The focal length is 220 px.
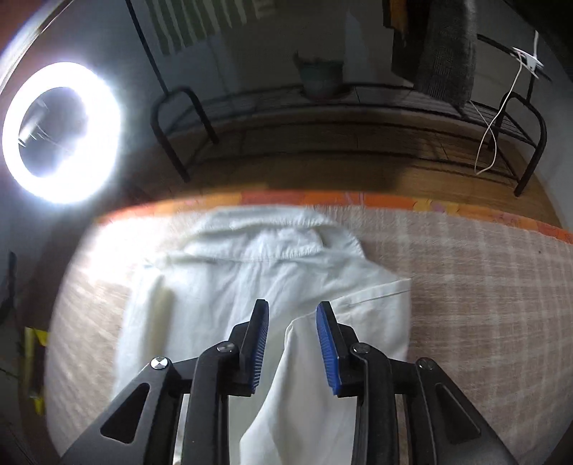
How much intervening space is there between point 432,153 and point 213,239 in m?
0.85

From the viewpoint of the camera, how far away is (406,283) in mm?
137

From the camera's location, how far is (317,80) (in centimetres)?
51.9

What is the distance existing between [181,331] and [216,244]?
8.7cm

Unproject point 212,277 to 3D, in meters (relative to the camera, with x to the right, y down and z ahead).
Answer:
(-0.068, 0.026, 0.186)

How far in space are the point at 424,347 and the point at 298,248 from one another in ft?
0.41

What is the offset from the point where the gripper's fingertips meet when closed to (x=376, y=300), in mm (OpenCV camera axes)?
(58, -1, 9)

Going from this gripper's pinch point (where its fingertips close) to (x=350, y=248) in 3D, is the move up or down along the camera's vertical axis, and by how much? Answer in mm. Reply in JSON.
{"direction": "up", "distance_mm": 37}

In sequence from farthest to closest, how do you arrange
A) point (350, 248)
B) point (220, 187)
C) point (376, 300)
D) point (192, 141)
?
point (192, 141), point (220, 187), point (350, 248), point (376, 300)

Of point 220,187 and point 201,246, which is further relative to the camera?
point 220,187

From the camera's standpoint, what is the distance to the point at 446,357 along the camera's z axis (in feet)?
0.39

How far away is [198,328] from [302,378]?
0.10 metres

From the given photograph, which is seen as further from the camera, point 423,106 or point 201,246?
point 423,106

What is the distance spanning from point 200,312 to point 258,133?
91.9 cm

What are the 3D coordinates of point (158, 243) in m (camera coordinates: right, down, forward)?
(-0.164, -0.006, 0.243)

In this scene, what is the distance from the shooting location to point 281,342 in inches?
5.84

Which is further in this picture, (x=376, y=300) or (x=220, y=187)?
(x=220, y=187)

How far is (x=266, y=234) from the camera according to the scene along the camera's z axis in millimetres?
191

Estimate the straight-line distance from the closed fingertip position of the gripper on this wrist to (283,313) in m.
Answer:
0.03

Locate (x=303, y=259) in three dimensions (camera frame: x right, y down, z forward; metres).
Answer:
(0.011, 0.009, 0.170)

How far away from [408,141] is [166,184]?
1080 mm

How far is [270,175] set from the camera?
740 mm

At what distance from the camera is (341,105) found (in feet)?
1.83

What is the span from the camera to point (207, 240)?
0.20 m

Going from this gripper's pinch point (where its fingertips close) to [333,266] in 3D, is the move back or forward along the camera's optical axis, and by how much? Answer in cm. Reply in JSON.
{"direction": "forward", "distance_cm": 3.4}

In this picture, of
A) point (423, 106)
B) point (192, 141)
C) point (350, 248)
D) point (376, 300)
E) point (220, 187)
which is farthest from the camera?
point (192, 141)

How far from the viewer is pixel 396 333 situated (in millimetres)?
125
